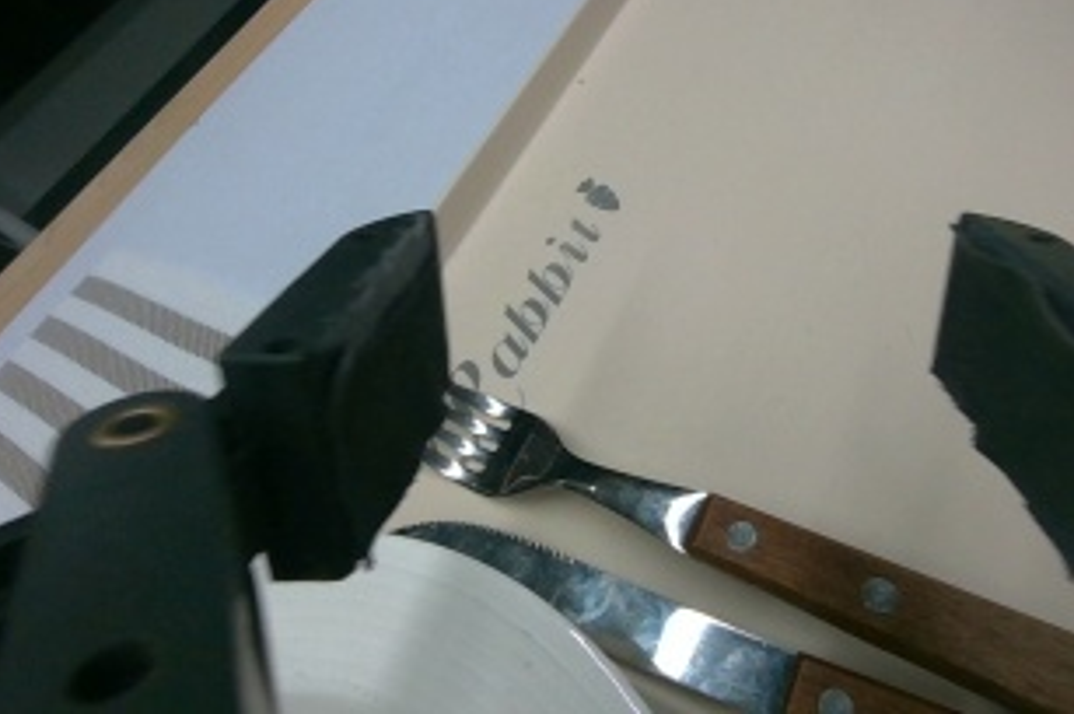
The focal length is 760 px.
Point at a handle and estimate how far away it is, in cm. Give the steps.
Location: (1012, 656)
Edges: (927, 667), (958, 589)
Apparent size = √((958 - 927)² + (667 - 589)²) = 84 px
Real size ≈ 1.4 cm
Depth = focal length × real size / apparent size = 760 × 1.4 / 84 = 12.7 cm
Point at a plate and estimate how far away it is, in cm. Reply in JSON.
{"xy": [418, 635], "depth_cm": 14.5}
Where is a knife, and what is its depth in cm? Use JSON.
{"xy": [666, 638], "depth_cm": 15.3}
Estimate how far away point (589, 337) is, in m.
0.21
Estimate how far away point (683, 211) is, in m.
0.23
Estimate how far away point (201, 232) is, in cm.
32.1
